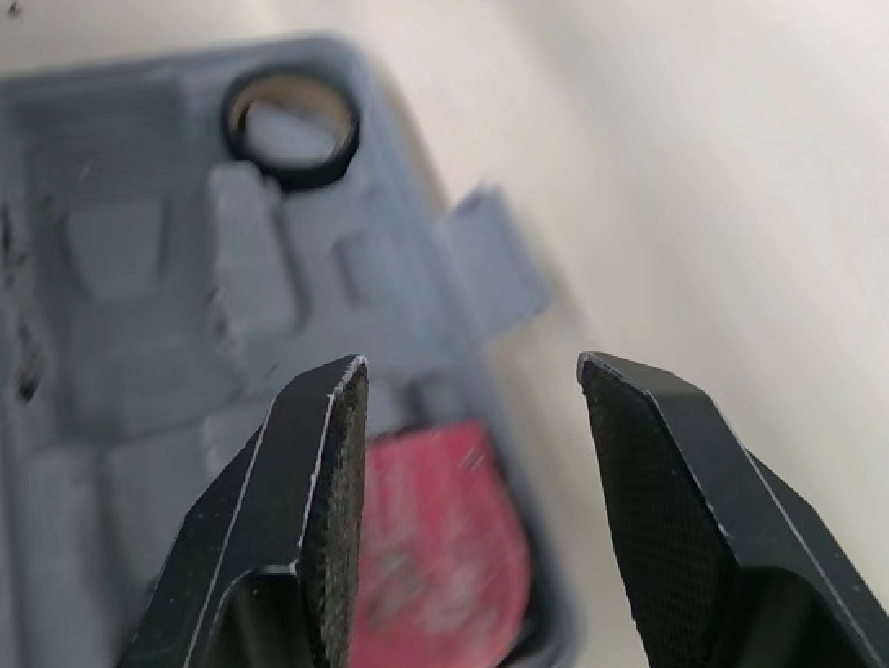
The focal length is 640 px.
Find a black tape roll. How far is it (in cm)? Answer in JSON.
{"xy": [294, 89], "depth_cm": 20.1}
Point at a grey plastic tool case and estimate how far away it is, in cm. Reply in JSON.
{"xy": [110, 293], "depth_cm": 17.2}
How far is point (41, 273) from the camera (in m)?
0.164
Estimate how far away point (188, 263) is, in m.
0.178
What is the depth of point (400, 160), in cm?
19.6
